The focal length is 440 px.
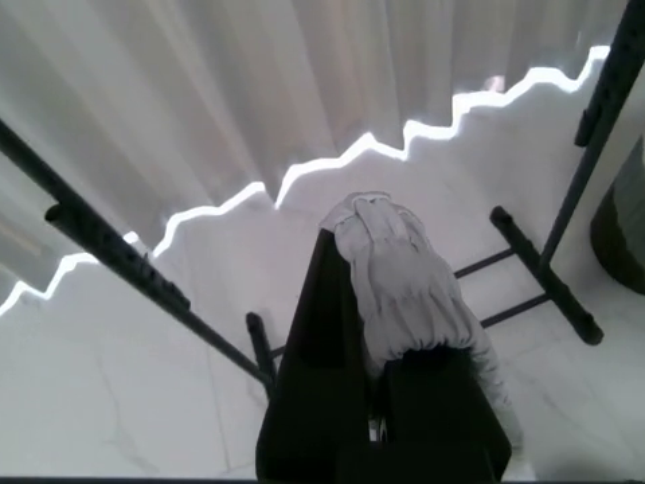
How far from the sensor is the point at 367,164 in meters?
1.40

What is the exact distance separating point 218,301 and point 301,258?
267 mm

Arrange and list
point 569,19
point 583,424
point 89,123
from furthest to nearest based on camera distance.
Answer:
point 569,19
point 89,123
point 583,424

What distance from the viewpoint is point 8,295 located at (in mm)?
1368

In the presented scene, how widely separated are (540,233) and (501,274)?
165 millimetres

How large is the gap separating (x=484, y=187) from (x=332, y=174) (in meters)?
0.46

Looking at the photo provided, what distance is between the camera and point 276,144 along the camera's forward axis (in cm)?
131.9

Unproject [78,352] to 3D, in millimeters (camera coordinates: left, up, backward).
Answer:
(701, -320, -1235)

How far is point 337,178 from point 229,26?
55.6cm

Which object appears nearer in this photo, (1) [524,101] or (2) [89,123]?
(2) [89,123]

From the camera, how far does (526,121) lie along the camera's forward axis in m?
1.36

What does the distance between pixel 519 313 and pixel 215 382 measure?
2.530 feet

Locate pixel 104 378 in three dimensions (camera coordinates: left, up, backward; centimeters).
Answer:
(59.8, -37.5, -117.8)

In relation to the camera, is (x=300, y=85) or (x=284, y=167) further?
(x=284, y=167)

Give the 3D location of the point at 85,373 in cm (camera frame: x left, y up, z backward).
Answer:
(66.1, -36.6, -119.7)

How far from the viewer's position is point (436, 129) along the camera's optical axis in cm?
140.1

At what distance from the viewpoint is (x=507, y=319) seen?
40.90 inches

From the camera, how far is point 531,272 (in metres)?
1.08

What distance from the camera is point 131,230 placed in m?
1.30

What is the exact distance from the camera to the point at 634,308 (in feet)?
3.27

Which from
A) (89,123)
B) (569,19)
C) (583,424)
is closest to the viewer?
(583,424)

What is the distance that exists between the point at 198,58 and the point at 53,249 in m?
0.81
